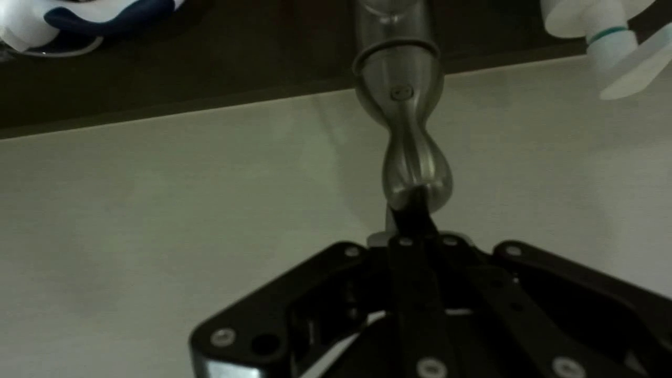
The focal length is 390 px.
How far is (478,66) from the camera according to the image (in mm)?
311

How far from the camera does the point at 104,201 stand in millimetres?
372

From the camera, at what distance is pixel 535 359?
0.235 feet

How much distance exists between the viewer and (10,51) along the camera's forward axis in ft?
1.08

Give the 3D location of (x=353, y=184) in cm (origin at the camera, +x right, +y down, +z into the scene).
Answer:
(1.3, -0.5, 33.4)

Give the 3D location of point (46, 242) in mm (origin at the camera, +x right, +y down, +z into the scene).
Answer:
(-286, 52, 379)

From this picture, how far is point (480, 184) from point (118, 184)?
1.086 feet

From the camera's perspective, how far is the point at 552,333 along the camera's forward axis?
7.8 cm

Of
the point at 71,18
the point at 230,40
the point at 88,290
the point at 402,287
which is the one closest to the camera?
the point at 402,287

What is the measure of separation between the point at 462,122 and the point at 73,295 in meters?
0.40

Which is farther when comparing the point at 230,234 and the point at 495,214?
the point at 230,234

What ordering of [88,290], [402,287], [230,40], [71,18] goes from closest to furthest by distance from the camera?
[402,287]
[71,18]
[230,40]
[88,290]

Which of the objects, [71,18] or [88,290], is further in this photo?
[88,290]

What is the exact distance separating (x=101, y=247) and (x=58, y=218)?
0.05 metres

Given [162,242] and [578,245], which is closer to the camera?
[578,245]

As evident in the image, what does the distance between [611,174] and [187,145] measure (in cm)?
35.8

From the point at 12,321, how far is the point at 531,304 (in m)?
0.48

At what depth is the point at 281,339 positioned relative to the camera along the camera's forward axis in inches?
3.42

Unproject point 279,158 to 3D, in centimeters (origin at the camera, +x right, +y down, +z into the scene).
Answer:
(-5.3, -2.9, 34.4)

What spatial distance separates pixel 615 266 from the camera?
297 mm

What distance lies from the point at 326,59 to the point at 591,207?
0.24m

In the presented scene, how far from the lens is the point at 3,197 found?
0.39 m

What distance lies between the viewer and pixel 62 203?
37.8 centimetres
